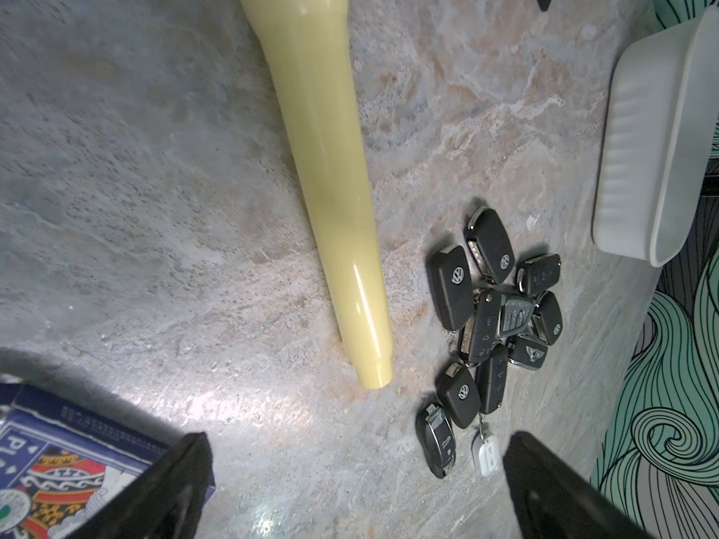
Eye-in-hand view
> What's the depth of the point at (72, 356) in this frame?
120 mm
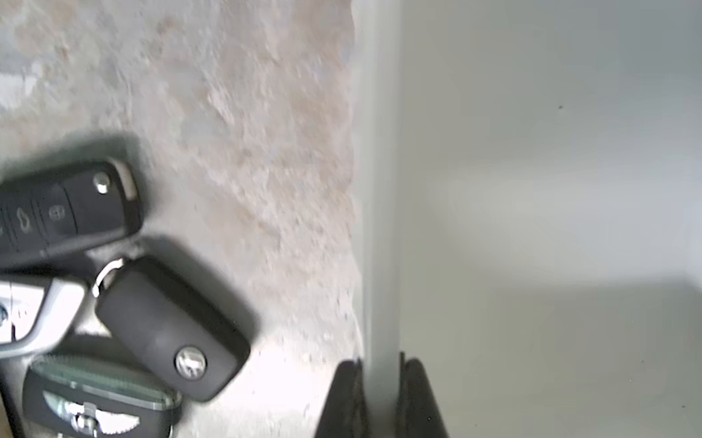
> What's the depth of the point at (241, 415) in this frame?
211 mm
